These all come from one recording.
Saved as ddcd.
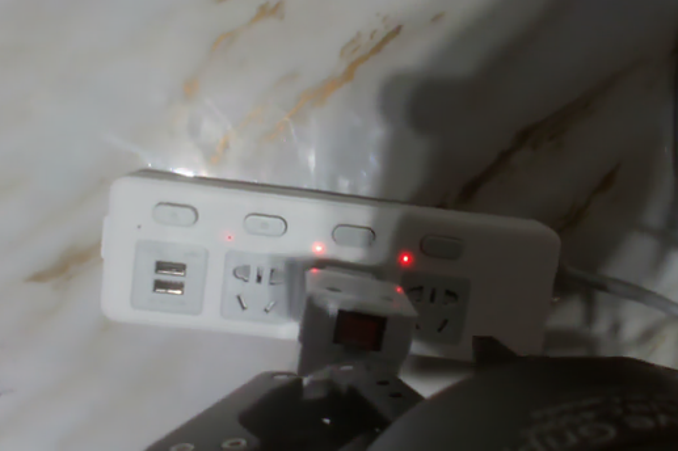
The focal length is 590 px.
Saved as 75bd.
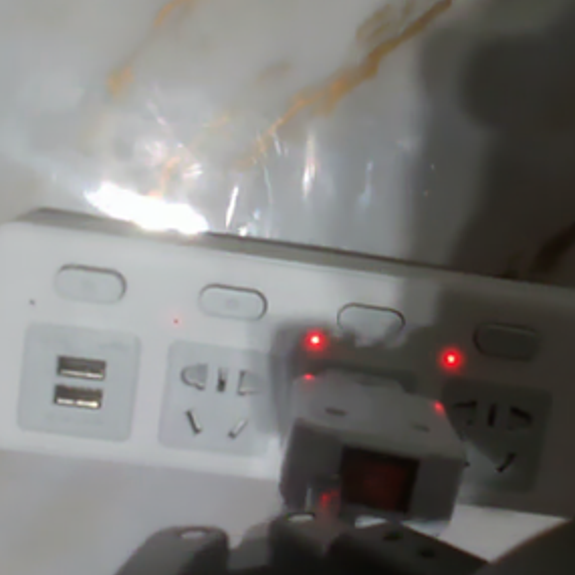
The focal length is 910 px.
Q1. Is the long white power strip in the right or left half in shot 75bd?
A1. left

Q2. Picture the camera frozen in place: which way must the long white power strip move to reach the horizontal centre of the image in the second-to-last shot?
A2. right

